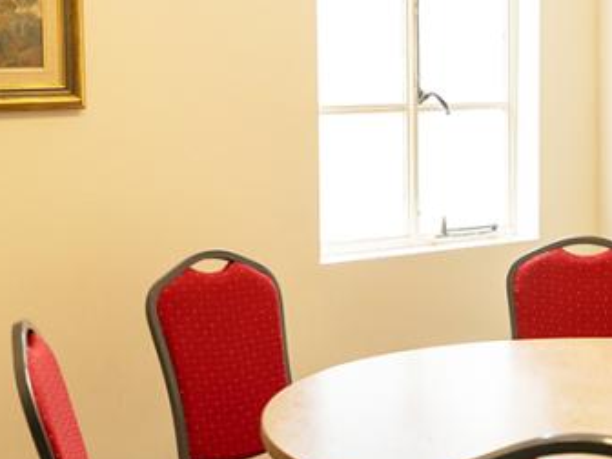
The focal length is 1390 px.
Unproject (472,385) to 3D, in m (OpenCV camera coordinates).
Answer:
(0.36, 0.34, 2.99)

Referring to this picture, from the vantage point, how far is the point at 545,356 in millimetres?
3276

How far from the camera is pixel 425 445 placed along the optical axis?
2540 millimetres

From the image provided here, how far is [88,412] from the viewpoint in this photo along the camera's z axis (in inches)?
160

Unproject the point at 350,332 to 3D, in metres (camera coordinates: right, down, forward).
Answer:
(0.15, 0.33, 4.49)

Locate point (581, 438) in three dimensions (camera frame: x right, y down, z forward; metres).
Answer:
(0.36, 0.27, 1.77)

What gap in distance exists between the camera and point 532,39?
4932 millimetres

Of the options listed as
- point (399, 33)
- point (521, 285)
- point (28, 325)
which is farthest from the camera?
point (399, 33)

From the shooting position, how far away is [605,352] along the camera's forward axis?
10.9 ft

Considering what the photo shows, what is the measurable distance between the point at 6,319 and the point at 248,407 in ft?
2.58

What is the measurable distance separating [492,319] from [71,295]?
5.12 feet

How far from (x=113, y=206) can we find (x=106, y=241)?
4.0 inches

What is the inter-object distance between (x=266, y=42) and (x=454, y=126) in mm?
946

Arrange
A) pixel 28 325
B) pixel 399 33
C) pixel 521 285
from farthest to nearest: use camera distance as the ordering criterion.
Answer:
pixel 399 33 > pixel 521 285 > pixel 28 325

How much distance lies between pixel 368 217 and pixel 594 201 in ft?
3.09

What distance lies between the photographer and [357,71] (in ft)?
15.4

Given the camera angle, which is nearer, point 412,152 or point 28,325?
point 28,325

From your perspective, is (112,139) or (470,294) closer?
(112,139)

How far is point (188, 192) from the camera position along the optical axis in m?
4.15

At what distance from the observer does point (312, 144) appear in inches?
172

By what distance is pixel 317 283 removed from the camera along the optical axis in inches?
174

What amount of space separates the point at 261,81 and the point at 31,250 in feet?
2.85

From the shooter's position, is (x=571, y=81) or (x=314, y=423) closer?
(x=314, y=423)
